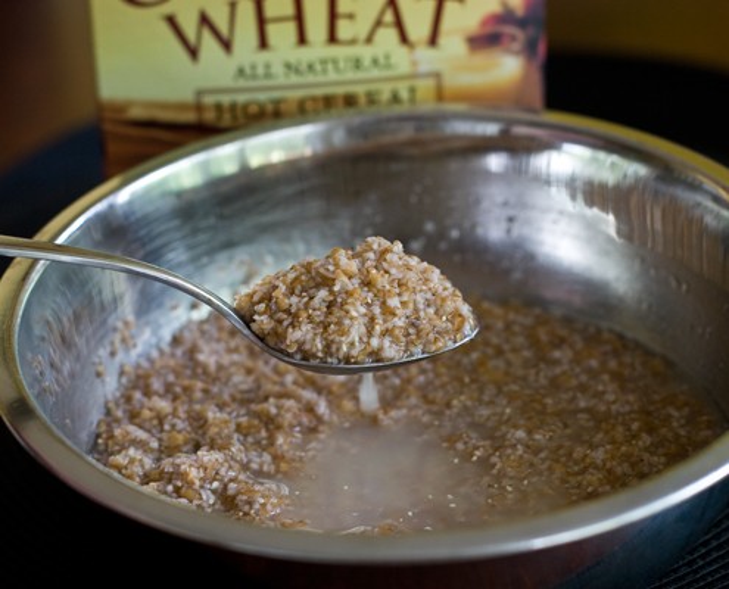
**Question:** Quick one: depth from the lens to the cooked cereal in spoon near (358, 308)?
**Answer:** approximately 46.6 cm

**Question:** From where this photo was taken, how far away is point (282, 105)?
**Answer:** approximately 58.6 cm

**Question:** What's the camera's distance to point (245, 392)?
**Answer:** approximately 52.0 cm

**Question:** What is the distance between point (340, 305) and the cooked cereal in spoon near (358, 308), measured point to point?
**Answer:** approximately 0.5 cm

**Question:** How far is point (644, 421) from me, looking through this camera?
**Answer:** approximately 49.9 cm

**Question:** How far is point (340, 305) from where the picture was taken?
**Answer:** approximately 46.7 cm

